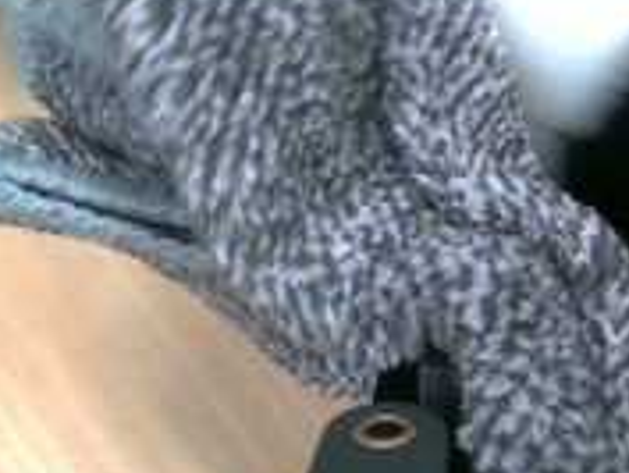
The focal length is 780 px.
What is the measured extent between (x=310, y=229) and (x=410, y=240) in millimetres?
13

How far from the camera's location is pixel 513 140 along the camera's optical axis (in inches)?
3.39

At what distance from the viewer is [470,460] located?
0.073 meters

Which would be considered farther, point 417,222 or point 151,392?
point 151,392

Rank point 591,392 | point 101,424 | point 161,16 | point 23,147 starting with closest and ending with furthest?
point 591,392
point 161,16
point 23,147
point 101,424

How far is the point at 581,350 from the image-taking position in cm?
7.3

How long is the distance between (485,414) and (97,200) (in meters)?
0.089

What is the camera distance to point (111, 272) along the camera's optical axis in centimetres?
19.0

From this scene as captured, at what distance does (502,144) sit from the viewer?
86 mm

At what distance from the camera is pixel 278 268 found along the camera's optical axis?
9.6 cm

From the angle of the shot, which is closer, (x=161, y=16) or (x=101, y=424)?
(x=161, y=16)

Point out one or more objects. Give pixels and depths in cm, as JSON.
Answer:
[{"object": "grey knitted cloth", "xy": [517, 371], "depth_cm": 7.2}]

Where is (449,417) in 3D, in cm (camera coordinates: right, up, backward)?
(1.4, -1.9, -7.8)

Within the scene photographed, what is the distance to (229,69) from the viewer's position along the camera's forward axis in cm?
9.5

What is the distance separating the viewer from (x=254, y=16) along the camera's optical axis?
9.5 cm

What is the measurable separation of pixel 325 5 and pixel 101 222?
6.2 cm

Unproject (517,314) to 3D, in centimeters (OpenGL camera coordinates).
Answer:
(2.0, -0.8, -7.6)

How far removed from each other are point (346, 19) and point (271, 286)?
0.033 m
